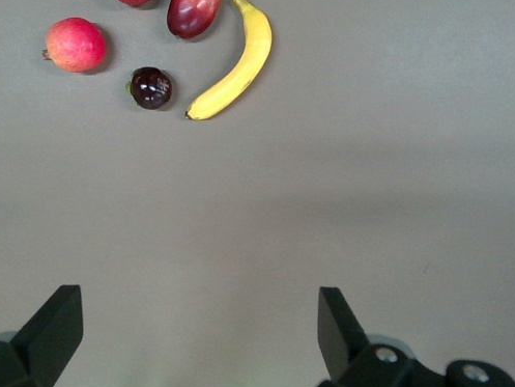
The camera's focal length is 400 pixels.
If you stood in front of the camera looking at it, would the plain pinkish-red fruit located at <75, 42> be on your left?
no
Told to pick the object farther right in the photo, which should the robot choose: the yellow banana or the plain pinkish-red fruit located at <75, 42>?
the yellow banana
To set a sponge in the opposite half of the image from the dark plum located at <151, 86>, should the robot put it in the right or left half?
right
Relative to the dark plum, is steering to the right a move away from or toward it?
away from
